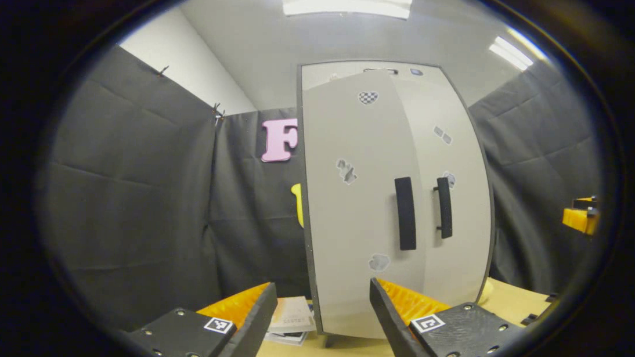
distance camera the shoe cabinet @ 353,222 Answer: 237 mm
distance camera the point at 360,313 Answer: 205 mm
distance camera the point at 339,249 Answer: 236 mm
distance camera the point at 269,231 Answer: 918 mm
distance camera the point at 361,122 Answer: 257 mm
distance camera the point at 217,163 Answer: 963 mm
